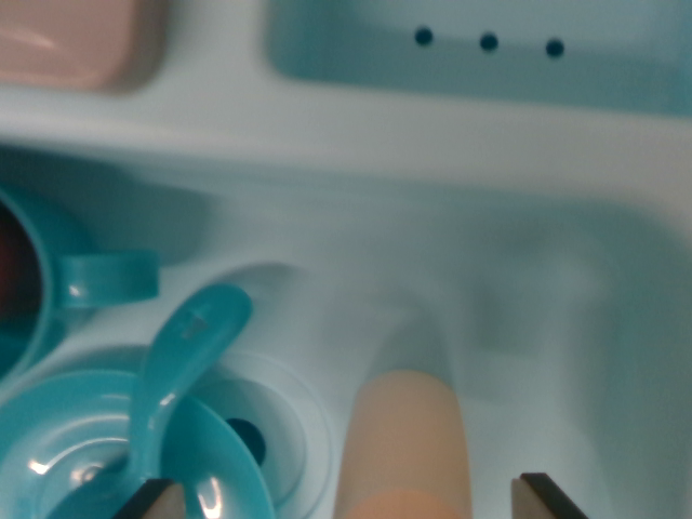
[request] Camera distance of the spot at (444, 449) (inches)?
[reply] 5.5 in
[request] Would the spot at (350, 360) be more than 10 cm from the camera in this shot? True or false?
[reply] true
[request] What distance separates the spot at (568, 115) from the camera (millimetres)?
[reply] 123 mm
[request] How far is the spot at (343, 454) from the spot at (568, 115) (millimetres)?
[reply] 89 mm
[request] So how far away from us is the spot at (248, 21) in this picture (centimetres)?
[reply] 12.4 cm
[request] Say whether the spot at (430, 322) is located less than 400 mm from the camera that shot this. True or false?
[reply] true
